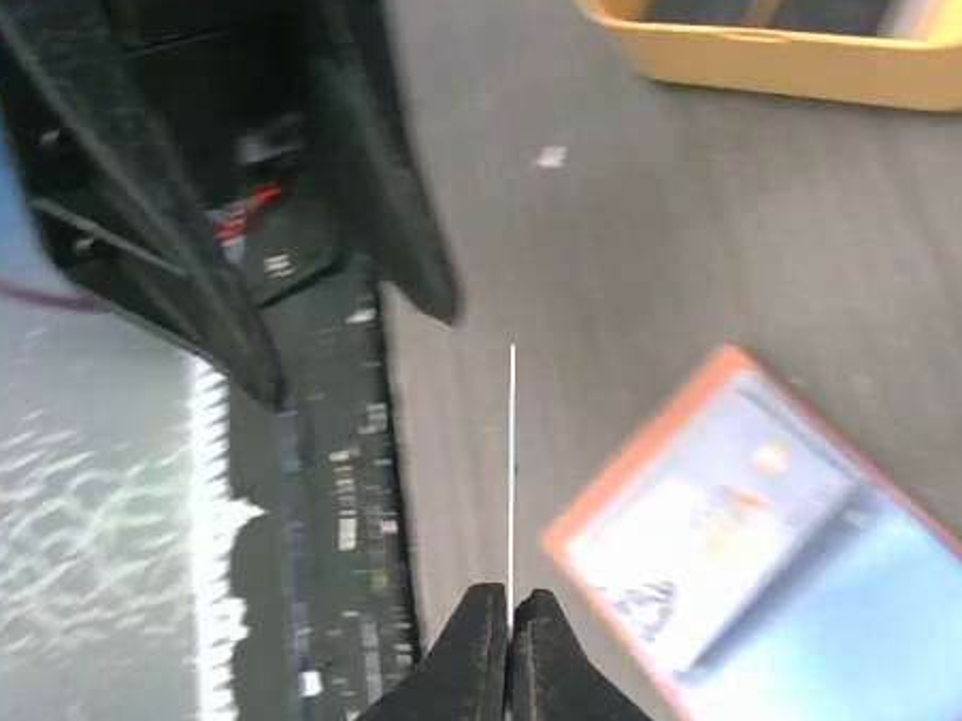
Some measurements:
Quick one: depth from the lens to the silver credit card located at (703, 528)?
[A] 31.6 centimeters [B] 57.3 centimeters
A
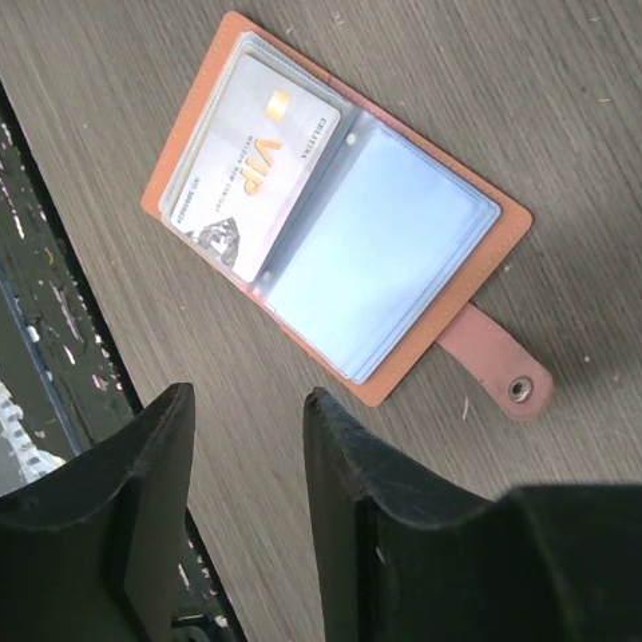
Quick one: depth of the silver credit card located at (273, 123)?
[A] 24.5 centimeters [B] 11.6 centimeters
A
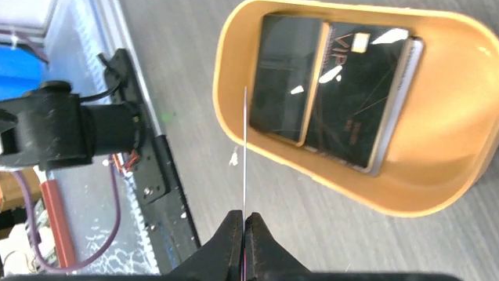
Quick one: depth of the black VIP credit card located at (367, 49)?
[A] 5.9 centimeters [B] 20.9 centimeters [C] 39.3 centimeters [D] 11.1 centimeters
B
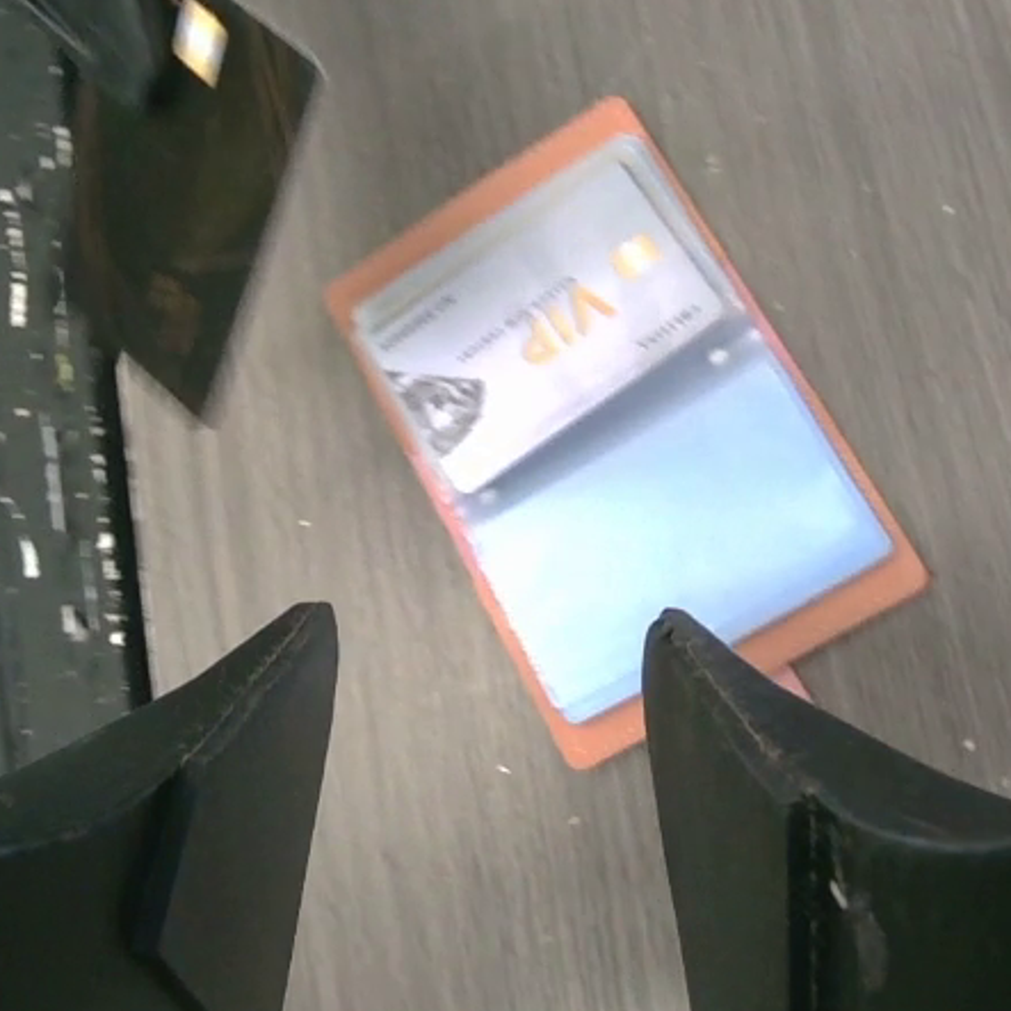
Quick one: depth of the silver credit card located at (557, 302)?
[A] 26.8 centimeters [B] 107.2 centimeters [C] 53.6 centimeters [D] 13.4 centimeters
A
